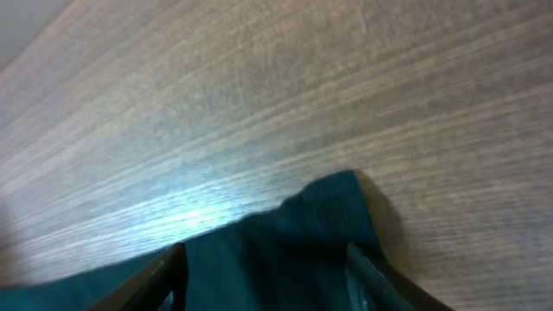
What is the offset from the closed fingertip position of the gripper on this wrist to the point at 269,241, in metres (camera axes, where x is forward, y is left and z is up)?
(0.021, 0.002, -0.001)

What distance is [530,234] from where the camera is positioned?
0.264 feet

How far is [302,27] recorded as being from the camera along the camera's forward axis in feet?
0.446

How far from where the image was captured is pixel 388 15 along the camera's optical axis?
11.6 cm

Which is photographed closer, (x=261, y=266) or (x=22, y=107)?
(x=261, y=266)

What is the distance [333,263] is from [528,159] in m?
0.070

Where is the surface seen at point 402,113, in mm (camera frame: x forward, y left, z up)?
(105, -48, 15)

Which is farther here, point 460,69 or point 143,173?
point 143,173

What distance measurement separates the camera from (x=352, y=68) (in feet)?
0.389

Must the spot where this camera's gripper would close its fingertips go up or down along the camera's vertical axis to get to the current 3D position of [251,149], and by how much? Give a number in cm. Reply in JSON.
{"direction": "up", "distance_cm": 3.7}

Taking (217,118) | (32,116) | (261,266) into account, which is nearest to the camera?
(261,266)

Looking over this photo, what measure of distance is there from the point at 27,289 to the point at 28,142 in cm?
13.6

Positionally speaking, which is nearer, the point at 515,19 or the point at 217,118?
the point at 515,19

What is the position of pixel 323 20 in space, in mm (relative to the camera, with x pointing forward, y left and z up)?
(131, -23, 63)

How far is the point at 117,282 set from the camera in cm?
15.8

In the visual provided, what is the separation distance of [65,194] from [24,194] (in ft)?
0.226

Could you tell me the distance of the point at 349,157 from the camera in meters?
0.111

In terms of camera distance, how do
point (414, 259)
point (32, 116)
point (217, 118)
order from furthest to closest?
point (32, 116) → point (217, 118) → point (414, 259)

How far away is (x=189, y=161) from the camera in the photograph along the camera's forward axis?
0.153 m

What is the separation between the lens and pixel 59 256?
0.642 ft

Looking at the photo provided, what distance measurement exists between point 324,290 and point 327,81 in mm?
85

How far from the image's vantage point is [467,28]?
0.100 meters

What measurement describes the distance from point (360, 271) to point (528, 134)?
67 mm

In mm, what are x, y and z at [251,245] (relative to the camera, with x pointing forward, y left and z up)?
(119, 9, -39)

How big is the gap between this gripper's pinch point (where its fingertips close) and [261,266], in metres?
0.024

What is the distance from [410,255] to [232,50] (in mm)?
130

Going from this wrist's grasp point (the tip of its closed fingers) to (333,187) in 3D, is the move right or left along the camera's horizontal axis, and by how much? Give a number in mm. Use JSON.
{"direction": "right", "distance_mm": 23}
